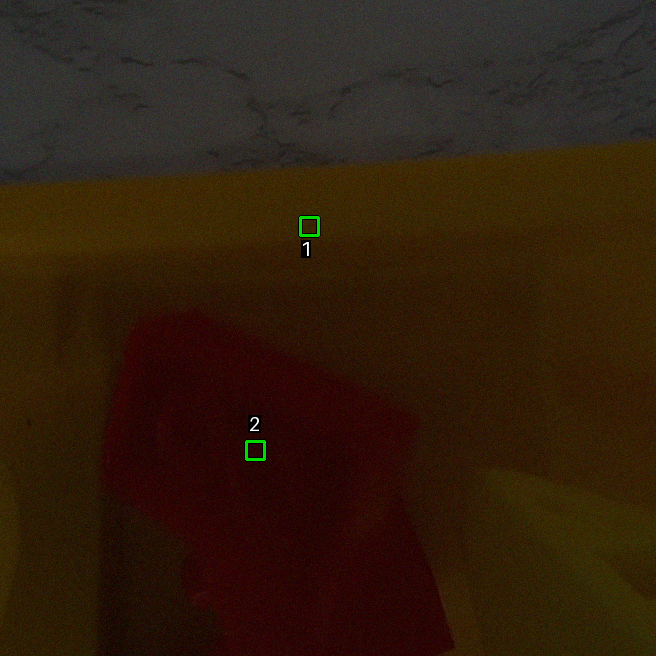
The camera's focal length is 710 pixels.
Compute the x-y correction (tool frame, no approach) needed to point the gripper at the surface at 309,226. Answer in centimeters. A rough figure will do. Right 1 centimeter, up 3 centimeters
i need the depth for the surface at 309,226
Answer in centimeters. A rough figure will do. 9 centimeters
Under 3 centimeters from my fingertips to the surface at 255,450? Yes
